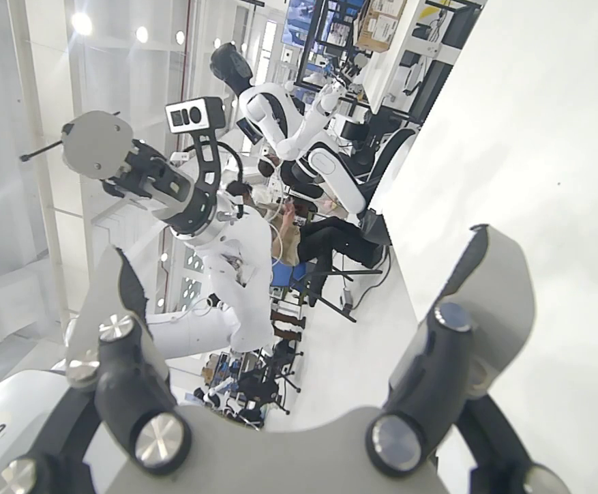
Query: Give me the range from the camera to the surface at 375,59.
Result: 1.7 m or so.
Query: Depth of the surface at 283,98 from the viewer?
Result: It's 1.7 m away.
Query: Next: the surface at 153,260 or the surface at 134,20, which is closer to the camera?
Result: The surface at 134,20, by the look of it.
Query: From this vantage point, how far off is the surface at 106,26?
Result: Roughly 3.6 m from the viewpoint.
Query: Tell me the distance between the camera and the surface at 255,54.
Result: About 5.1 m from the camera.
